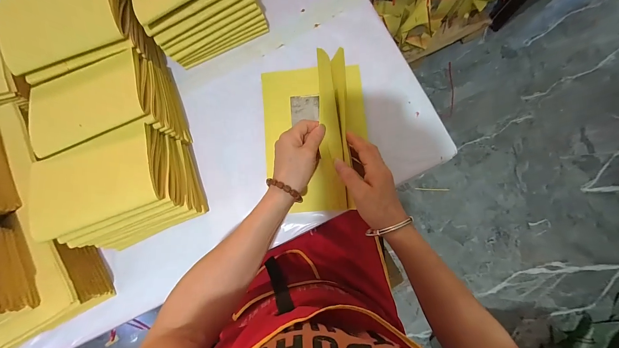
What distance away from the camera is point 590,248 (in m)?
1.230

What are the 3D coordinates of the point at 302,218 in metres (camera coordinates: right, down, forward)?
(-0.011, 0.071, 0.421)

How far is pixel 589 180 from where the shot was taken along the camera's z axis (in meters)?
1.239

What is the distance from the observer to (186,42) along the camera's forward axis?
1.371ft

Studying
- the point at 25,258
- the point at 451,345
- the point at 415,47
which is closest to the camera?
the point at 451,345

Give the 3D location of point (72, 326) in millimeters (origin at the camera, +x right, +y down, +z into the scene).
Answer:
(-394, 253, 439)

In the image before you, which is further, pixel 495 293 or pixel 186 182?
pixel 495 293

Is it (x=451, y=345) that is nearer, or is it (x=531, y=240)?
(x=451, y=345)

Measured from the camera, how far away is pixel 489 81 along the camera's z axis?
4.506 feet

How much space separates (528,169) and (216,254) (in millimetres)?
1501

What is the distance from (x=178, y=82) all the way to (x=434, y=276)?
0.493 meters

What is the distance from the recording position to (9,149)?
0.401 m

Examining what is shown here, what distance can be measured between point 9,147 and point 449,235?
4.742 feet

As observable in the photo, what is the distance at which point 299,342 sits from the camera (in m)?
0.199

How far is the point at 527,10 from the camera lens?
126.3cm

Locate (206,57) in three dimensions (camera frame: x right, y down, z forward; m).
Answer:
(-0.177, -0.199, 0.453)

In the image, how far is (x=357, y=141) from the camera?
0.343 meters

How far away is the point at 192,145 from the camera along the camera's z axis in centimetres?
44.9

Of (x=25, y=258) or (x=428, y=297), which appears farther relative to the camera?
(x=25, y=258)

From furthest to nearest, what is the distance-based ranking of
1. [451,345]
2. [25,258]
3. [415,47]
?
[415,47]
[25,258]
[451,345]

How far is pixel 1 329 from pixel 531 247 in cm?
172.4

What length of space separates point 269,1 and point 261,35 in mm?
68

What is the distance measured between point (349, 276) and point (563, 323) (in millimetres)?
1355
